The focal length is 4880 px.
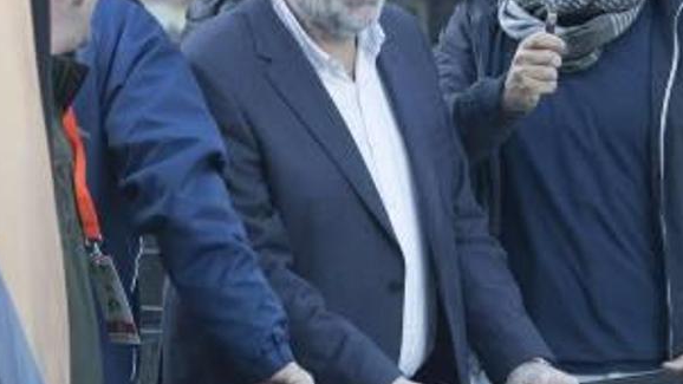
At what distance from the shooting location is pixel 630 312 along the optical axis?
954 cm

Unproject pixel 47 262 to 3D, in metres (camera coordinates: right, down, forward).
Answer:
(-0.39, 0.09, 6.51)

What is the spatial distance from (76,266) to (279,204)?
3.50ft

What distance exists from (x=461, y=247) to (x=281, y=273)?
77cm

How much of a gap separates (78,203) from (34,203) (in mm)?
1344

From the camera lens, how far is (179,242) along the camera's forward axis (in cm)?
776

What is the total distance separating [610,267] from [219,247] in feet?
6.29

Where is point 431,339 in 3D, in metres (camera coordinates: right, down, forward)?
(0.16, 0.26, 8.75)

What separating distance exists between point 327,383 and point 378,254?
32cm

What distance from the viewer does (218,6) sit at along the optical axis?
30.3 feet

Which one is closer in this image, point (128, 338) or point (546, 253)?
point (128, 338)

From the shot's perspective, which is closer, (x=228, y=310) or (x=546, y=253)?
(x=228, y=310)

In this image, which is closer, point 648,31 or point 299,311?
point 299,311

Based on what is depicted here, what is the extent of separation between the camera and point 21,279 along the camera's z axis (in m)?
6.37

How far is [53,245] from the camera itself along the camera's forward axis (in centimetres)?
653

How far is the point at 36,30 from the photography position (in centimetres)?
651

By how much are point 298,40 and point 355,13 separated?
217 mm

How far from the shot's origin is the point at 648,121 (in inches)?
374

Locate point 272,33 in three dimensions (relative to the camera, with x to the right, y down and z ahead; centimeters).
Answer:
(-12, -28, 866)

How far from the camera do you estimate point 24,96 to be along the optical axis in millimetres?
6360

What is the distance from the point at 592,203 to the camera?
948 cm
